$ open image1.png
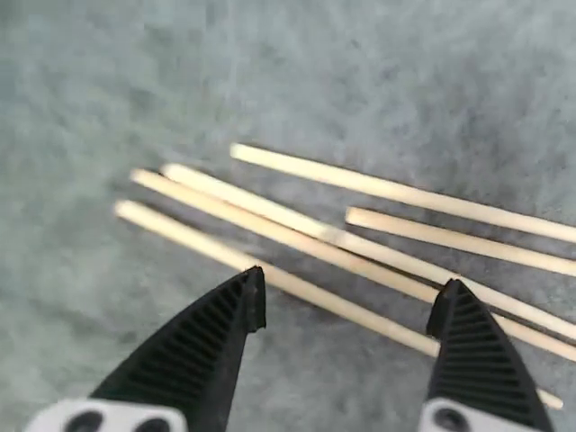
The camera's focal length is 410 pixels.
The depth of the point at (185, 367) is 9.1cm.
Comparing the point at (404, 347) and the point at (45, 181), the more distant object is the point at (404, 347).
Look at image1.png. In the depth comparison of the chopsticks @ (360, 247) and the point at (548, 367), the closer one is the chopsticks @ (360, 247).
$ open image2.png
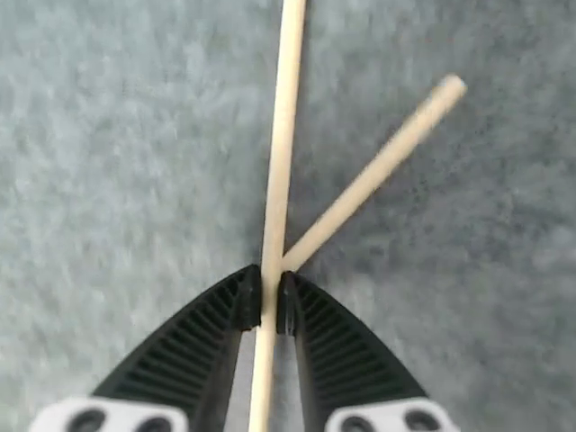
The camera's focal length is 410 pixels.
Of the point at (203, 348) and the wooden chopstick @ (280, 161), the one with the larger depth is the wooden chopstick @ (280, 161).
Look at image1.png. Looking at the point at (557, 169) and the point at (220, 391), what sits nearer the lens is the point at (220, 391).
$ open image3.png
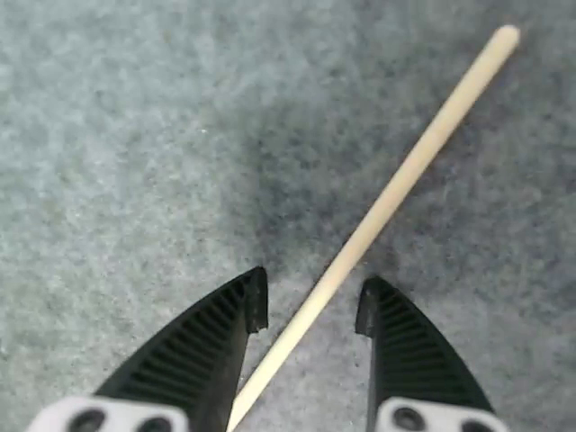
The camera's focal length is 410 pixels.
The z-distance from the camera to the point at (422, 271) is 14.0cm.
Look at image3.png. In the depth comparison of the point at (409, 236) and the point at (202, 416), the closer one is the point at (202, 416).
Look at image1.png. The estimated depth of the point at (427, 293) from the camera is 16.8cm.
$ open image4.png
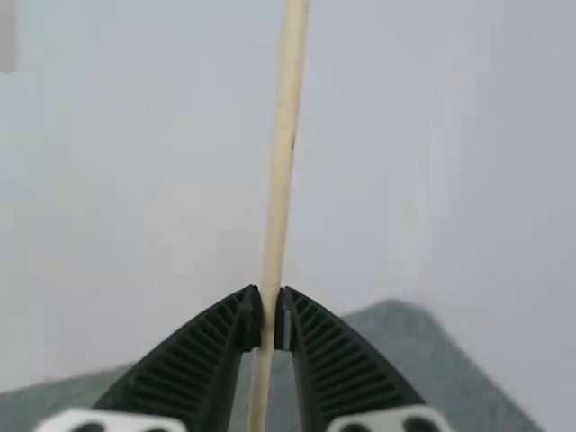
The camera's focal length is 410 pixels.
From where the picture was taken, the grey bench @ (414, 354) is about 53.4cm away.
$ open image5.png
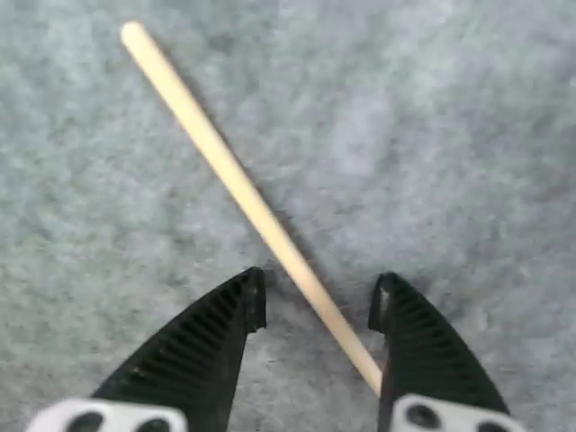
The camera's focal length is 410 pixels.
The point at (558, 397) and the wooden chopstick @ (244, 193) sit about 14.3cm from each other.
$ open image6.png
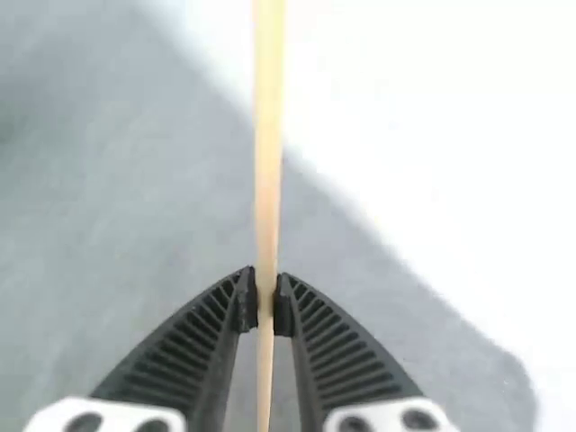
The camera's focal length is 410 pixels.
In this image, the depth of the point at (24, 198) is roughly 33.1cm.
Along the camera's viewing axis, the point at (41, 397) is 27.3cm out.
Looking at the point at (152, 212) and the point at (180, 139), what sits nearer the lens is the point at (152, 212).
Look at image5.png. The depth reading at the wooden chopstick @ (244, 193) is 11.9cm.
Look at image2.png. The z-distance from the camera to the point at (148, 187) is 13.8cm.
